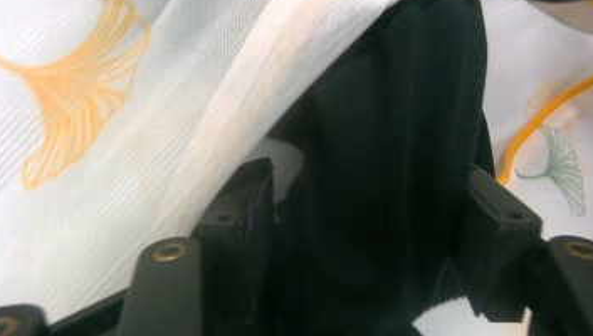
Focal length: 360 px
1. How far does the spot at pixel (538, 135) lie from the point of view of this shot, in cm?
The spot at pixel (538, 135) sits about 20.3 cm away.
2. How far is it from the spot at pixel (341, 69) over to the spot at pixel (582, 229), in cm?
Just about 19.6 cm.
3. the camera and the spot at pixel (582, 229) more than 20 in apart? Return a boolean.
False
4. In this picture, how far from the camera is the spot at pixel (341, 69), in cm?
Around 8.8 cm.
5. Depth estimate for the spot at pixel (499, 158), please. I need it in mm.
Its depth is about 191 mm.
